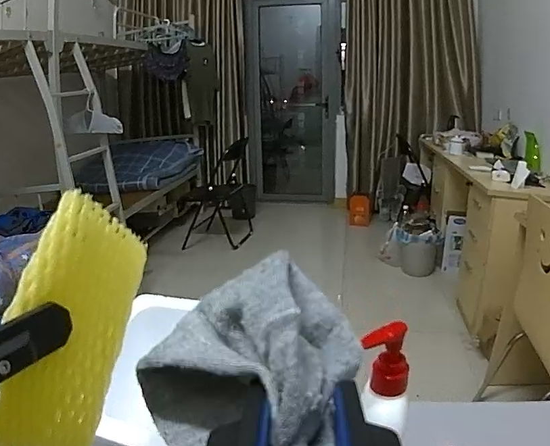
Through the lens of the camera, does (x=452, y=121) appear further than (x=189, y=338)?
Yes

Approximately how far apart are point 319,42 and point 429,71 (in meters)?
1.032

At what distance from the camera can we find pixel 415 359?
1.691 metres

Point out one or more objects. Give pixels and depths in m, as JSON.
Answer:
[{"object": "bunched grey cloth", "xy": [275, 340], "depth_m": 0.109}]

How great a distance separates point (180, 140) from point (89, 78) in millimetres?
1777

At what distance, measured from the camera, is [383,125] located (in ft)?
11.510

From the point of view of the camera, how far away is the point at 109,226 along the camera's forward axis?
177 mm

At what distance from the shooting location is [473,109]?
330.0 centimetres

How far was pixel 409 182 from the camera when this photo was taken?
9.805ft

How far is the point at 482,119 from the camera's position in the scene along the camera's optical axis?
127.51 inches

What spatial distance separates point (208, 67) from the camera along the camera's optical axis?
3.439 metres

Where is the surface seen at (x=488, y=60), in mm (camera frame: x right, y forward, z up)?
(1747, 2994, 1446)

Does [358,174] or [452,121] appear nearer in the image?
[452,121]

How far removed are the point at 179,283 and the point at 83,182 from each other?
4.423 ft

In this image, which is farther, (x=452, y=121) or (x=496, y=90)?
(x=452, y=121)

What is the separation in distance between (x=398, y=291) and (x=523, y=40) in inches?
75.41

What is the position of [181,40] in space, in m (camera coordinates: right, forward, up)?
(-0.676, 2.742, 1.329)

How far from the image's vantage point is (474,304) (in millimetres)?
1775
